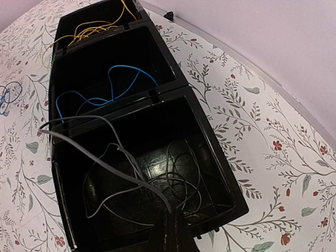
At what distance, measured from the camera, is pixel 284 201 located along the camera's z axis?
182mm

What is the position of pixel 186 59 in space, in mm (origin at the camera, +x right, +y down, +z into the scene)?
(29, -108, 279)

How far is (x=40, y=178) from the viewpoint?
0.206 m

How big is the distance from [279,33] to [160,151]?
0.245 m

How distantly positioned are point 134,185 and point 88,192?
62 millimetres

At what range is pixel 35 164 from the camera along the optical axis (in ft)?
0.706

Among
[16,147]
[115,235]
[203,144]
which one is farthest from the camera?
[16,147]

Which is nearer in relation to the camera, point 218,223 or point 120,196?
point 218,223

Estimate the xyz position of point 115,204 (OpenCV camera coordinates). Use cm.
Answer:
(-6.3, 9.3, 19.0)

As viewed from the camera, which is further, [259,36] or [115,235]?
[259,36]

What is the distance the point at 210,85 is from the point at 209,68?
34mm

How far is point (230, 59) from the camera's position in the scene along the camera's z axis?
0.277m

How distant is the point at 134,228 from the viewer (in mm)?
178

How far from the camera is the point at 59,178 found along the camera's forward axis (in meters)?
0.163

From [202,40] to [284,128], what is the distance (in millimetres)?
208

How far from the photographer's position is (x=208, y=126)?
0.470ft

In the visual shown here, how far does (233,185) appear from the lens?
0.404ft

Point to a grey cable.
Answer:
[107, 166]
